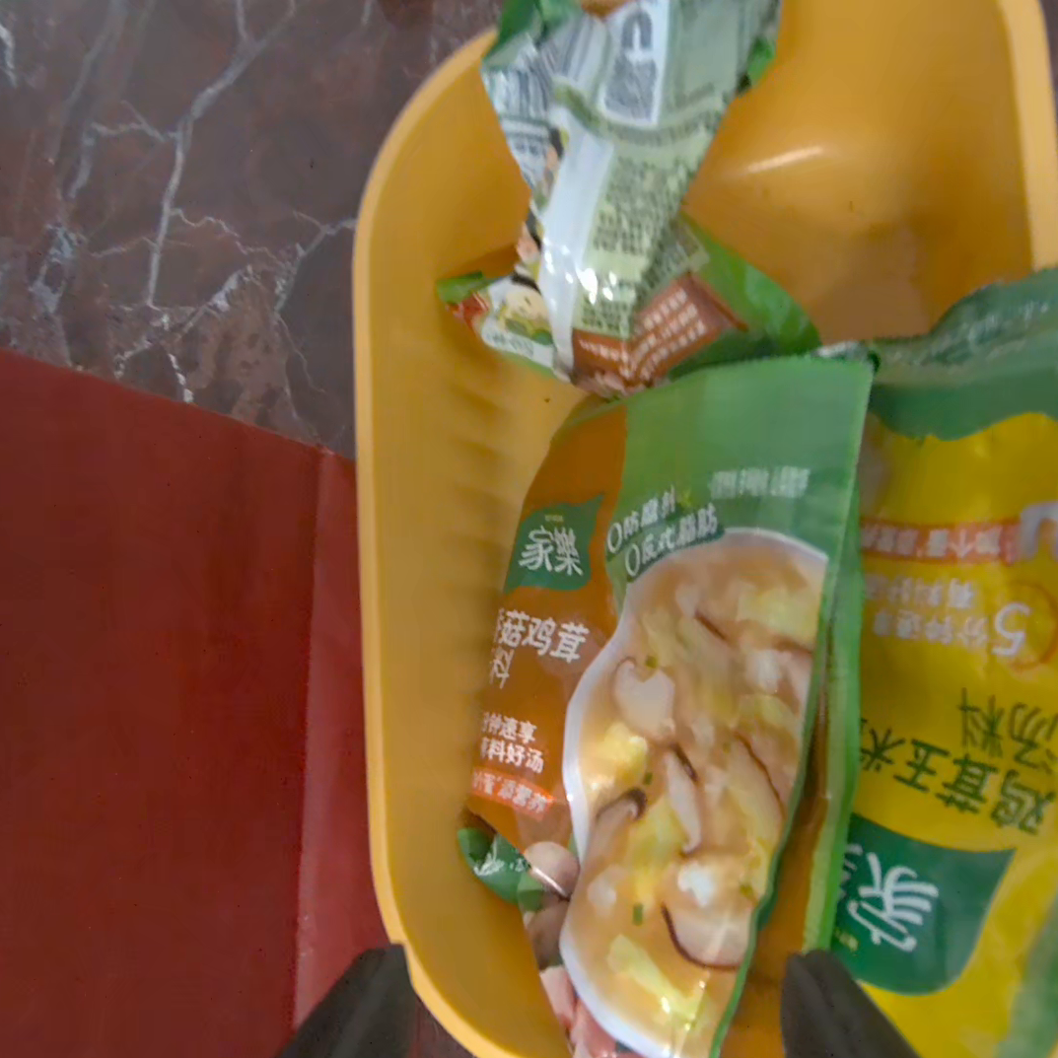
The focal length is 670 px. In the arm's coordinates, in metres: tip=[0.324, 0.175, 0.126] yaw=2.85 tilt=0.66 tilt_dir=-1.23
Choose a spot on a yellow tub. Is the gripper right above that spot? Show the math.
Yellow tub: at (423, 615)
Spot straight below the gripper: (685, 875)
Error right in the picture ≈ -0.087 m
Error up in the picture ≈ 0.050 m
Picture right, in the arm's axes = (cos(yaw), sin(yaw)) = (cos(2.85), sin(2.85)) = (-0.958, 0.287)
Picture up, in the arm's axes = (-sin(yaw), cos(yaw)) = (-0.287, -0.958)
Move = error right × picture right + error up × picture up = -0.087 × (-0.958, 0.287) + 0.050 × (-0.287, -0.958) = (0.069, -0.073) m
Goal = tip + move = (0.324, 0.175) + (0.069, -0.073) = (0.393, 0.102) m
Length of the move = √(0.069² + (-0.073)²) = 0.100 m
Lined up (within 0.02 m)? 0.100 ≥ 0.02, so no
